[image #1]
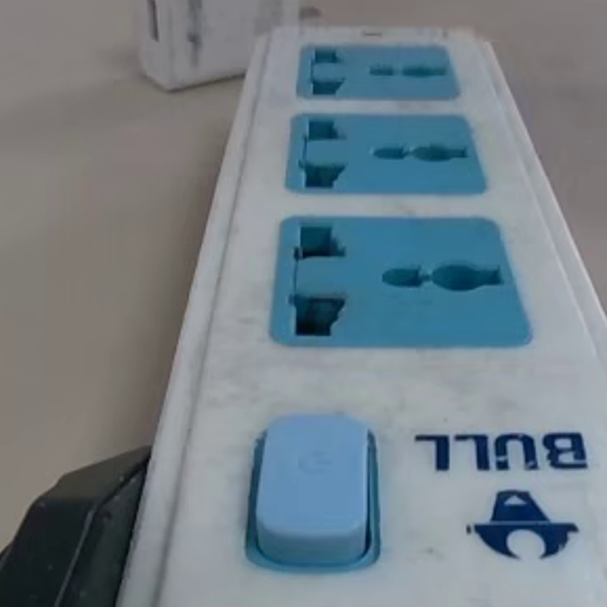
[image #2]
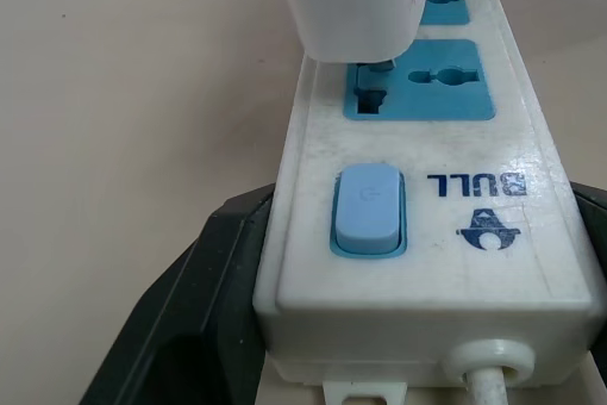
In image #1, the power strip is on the right.
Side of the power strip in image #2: right.
